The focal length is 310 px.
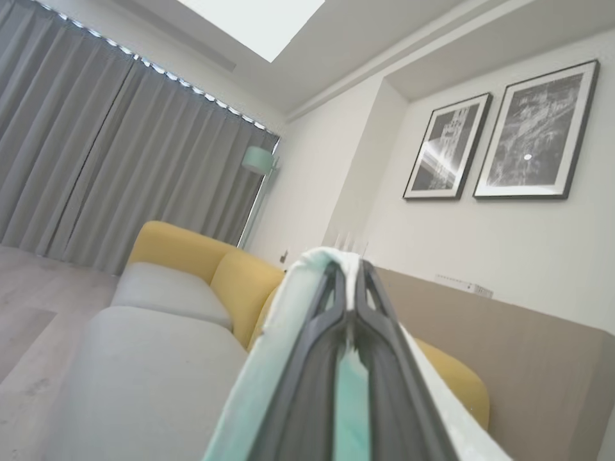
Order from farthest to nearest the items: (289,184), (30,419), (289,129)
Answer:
(289,129)
(289,184)
(30,419)

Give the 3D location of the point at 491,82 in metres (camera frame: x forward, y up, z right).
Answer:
(1.649, 0.837, 1.027)

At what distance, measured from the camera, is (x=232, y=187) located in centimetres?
376.3

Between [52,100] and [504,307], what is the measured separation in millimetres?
3888

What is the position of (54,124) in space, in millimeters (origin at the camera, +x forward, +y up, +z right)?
(3048, 952, -2262)

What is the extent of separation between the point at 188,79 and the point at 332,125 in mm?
1809

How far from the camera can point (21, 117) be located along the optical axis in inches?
116.32

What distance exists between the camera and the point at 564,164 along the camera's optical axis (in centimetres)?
112.6

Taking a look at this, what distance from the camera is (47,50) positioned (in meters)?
3.03

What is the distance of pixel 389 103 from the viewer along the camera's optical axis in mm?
2231

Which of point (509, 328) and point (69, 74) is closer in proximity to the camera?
point (509, 328)

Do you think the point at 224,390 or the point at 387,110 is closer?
the point at 224,390

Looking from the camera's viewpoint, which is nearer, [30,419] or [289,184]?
[30,419]

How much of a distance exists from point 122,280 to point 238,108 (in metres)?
2.42

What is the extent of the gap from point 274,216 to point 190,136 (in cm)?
138.8

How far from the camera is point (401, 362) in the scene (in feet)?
0.21

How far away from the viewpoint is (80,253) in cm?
318.3

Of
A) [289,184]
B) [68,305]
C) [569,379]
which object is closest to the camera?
[569,379]

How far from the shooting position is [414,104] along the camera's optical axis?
224.3 cm

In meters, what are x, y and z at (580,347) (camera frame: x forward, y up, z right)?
(0.691, -0.301, 0.695)

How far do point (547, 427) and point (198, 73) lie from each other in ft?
13.04

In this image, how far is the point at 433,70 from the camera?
1945 mm

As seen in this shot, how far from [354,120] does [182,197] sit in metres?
2.13
